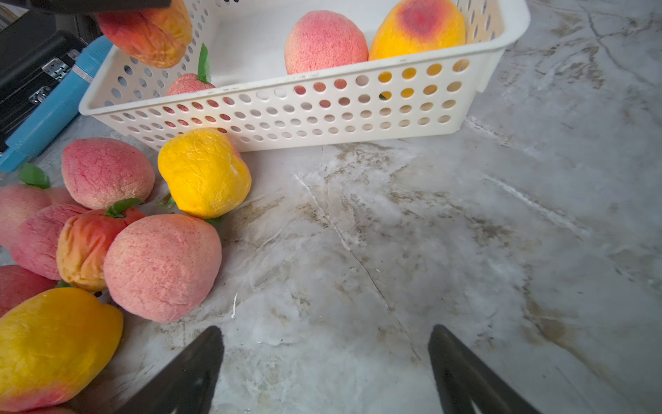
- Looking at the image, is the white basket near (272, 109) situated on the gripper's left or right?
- Going by the photo, left.
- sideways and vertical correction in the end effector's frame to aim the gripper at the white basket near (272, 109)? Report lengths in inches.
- The gripper should go 1.7 inches left and 2.7 inches up.
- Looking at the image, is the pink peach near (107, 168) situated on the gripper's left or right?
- Going by the photo, left.
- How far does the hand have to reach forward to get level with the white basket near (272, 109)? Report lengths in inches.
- Approx. 5.0 inches.
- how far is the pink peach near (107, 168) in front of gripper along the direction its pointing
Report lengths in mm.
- I'd say 139 millimeters.
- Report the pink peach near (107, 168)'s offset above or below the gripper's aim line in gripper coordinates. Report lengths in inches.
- In the end effector's frame, the vertical correction needed to align with the pink peach near (107, 168) is 0.8 inches up.
